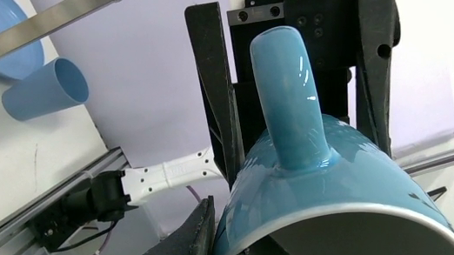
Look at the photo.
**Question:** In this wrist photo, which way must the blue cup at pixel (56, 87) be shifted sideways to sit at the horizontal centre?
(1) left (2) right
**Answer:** (2)

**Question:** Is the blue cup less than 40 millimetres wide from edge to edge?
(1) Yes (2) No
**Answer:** (2)

